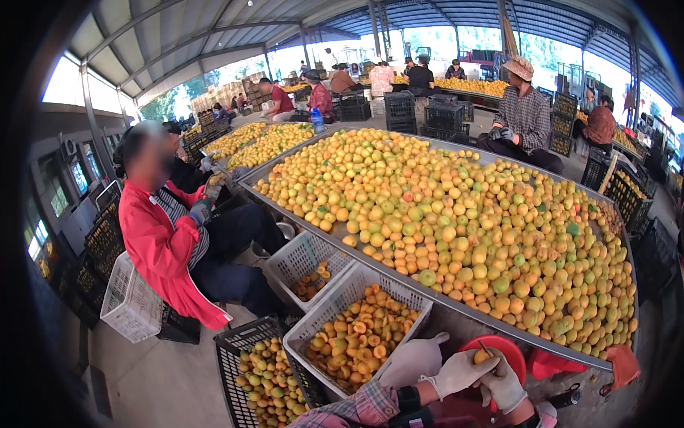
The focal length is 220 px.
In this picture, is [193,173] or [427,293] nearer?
[427,293]

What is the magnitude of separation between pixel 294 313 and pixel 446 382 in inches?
33.51

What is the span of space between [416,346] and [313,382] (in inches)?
20.34

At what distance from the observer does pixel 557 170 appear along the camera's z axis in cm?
87.0

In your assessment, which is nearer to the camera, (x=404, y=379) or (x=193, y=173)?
(x=404, y=379)

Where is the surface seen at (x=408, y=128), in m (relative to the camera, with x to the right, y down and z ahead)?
(0.778, -1.026, 2.443)

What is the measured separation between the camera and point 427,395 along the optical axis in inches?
10.40

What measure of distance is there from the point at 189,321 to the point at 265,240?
2.264ft

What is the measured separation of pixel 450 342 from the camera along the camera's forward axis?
2.761ft

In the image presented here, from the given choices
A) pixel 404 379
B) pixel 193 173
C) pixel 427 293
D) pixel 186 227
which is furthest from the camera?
pixel 193 173

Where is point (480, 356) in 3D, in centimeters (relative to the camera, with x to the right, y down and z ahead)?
(24.9, 26.5, 28.4)

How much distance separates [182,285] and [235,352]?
39.3 centimetres

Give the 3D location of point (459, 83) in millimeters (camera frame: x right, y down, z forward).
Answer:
(2032, -2326, 3022)

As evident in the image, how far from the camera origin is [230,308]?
1.070 meters

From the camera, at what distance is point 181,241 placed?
633mm

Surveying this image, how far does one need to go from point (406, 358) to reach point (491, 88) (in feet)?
13.018

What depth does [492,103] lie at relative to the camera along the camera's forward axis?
118.61 inches

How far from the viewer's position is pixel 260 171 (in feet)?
4.831

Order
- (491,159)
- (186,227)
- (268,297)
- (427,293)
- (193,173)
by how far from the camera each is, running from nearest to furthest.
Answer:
(427,293), (186,227), (268,297), (491,159), (193,173)

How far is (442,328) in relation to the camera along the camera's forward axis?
842 mm

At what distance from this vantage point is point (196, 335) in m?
0.958

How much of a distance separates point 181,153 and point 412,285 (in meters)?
3.105

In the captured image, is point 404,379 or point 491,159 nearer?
point 404,379
